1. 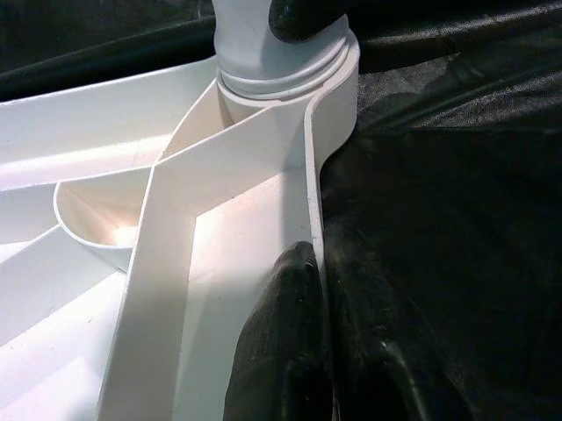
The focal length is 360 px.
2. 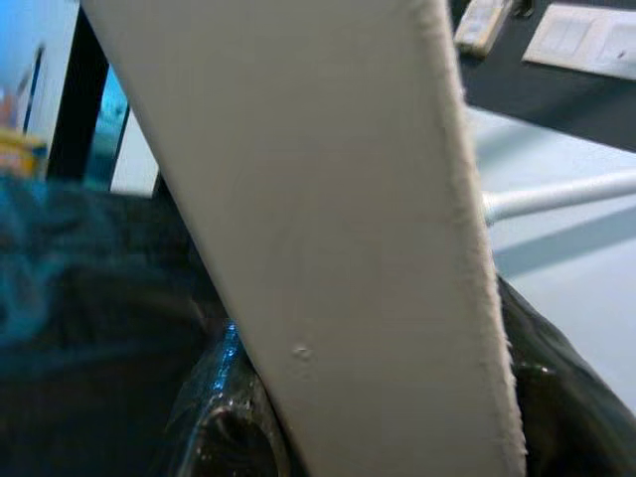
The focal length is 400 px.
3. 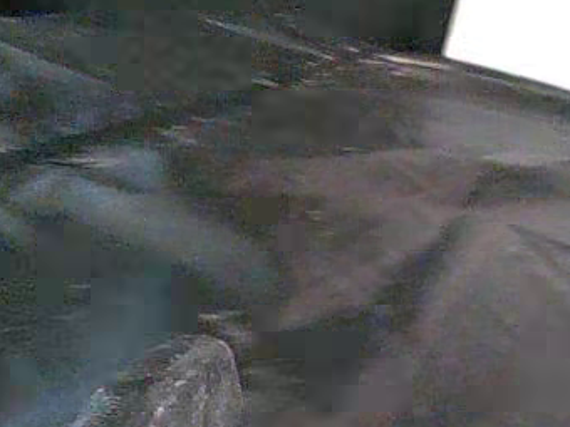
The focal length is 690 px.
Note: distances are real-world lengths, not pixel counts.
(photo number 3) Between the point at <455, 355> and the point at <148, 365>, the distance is 10 cm.
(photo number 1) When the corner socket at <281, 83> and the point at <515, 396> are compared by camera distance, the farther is the corner socket at <281, 83>.
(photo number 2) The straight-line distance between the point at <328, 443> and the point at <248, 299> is 3 cm.
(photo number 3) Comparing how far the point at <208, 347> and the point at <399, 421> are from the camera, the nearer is the point at <208, 347>.
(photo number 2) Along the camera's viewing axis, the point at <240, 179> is 6 cm out.
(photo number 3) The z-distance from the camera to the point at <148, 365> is 9 cm.
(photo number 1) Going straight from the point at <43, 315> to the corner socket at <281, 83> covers 12 cm.
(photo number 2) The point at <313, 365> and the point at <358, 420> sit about 1 cm from each other.
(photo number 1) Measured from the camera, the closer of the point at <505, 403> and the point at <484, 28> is the point at <505, 403>.
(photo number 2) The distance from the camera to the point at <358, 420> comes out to 6 cm.
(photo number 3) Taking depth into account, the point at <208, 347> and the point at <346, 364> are 7 cm apart.
